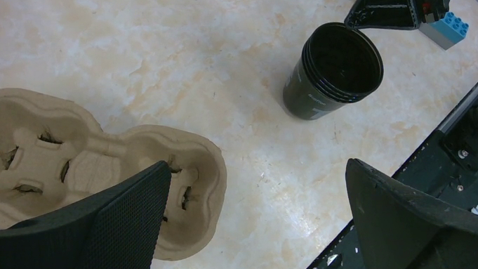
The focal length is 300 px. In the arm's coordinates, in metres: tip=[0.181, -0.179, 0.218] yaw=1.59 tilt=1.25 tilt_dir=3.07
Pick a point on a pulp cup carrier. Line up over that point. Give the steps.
Pulp cup carrier: at (32, 141)
Going straight down, the gripper lands at: (216, 201)
Offset right in the picture ~ -0.164 m
Offset up in the picture ~ 0.048 m
Picture right, in the arm's axes = (cos(yaw), sin(yaw)) = (cos(1.59), sin(1.59)) = (-0.019, 1.000)
Picture up, in the arm's axes = (-sin(yaw), cos(yaw)) = (-1.000, -0.019)
Move = offset right * picture right + offset up * picture up = -0.164 * (-0.019, 1.000) + 0.048 * (-1.000, -0.019) = (-0.045, -0.165) m
New position = tip + move = (0.181, -0.179) + (-0.045, -0.165) = (0.136, -0.344) m
Distance to move = sqrt((-0.045)**2 + (-0.165)**2) = 0.171 m
Lined up before moving (within 0.02 m)? 0.171 >= 0.02, so no
